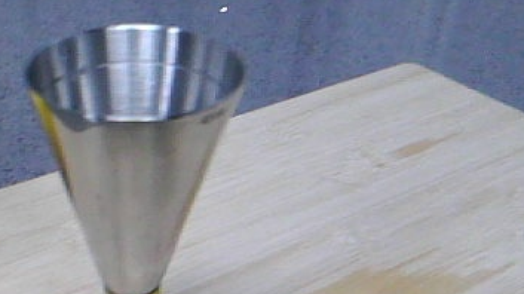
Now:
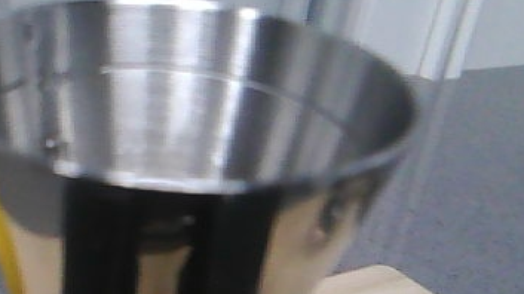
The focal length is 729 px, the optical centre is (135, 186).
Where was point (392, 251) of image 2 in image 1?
[418, 55]
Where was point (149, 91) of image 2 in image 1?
moved
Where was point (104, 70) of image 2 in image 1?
moved
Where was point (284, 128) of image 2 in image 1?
moved
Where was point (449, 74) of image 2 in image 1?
out of view
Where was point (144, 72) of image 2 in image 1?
moved
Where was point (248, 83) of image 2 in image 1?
moved
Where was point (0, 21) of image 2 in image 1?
moved
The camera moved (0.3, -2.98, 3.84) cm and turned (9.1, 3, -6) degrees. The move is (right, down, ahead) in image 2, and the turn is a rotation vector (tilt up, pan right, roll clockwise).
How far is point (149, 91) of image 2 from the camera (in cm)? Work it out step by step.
Same point in image 1: it moved, so can't triangulate
Depth ≈ 9.2 cm
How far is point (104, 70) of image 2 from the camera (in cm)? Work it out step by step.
Same point in image 1: it moved, so can't triangulate
Depth ≈ 9.0 cm
